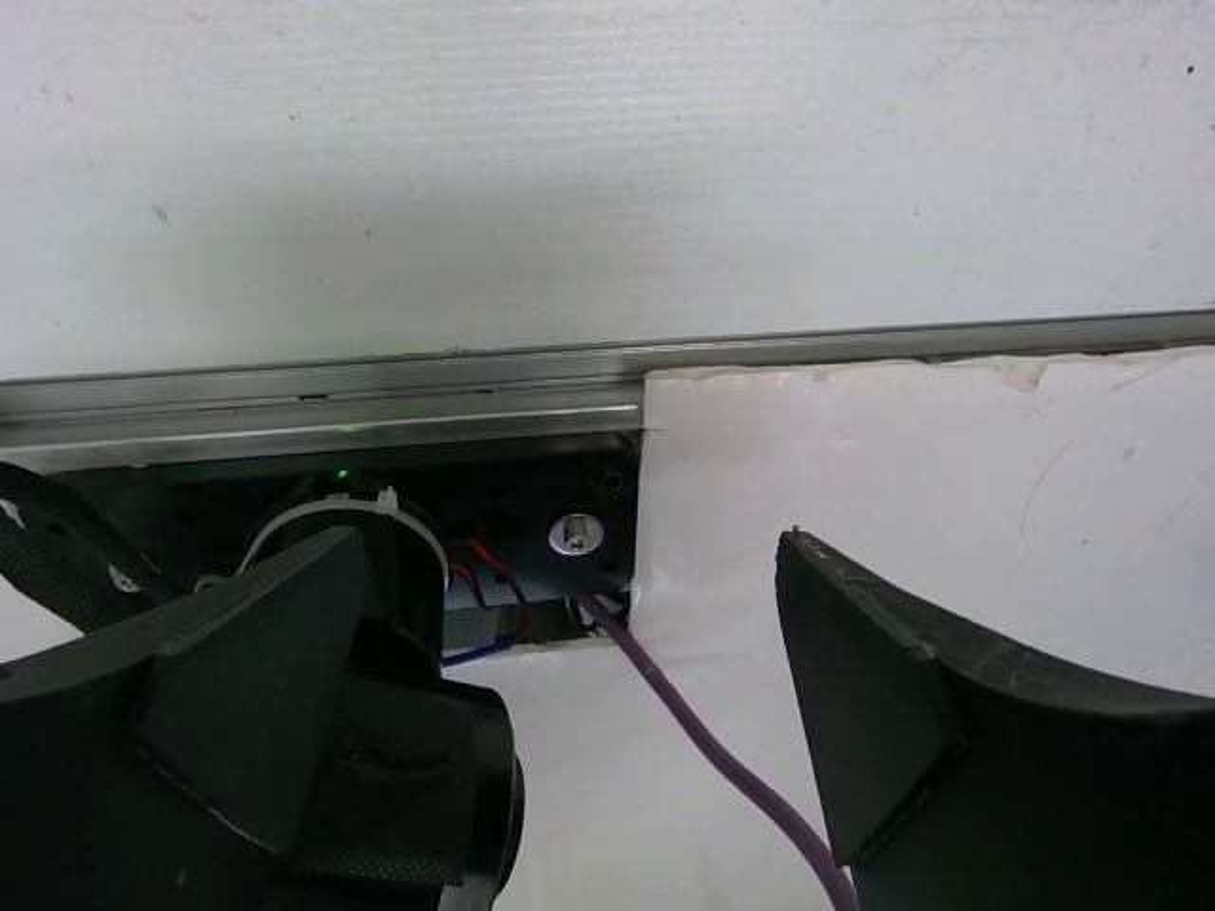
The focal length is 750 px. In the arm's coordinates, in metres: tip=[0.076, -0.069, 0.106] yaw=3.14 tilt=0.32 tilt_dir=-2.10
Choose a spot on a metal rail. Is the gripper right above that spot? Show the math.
Metal rail: at (196, 416)
Where the gripper would land: (525, 335)
Error right in the picture ≈ -0.105 m
Error up in the picture ≈ -0.023 m
Picture right, in the arm's axes = (cos(yaw), sin(yaw)) = (cos(3.14), sin(3.14)) = (-1.000, 0.002)
Picture up, in the arm's axes = (-sin(yaw), cos(yaw)) = (-0.002, -1.000)
Move = error right · picture right + error up · picture up = -0.105 · (-1.000, 0.002) + (-0.023) · (-0.002, -1.000) = (0.105, 0.023) m
New position = tip + move = (0.076, -0.069) + (0.105, 0.023) = (0.181, -0.046) m
Length of the move = √(0.105² + 0.023²) = 0.107 m
Lined up (within 0.02 m)? 0.107 ≥ 0.02, so no
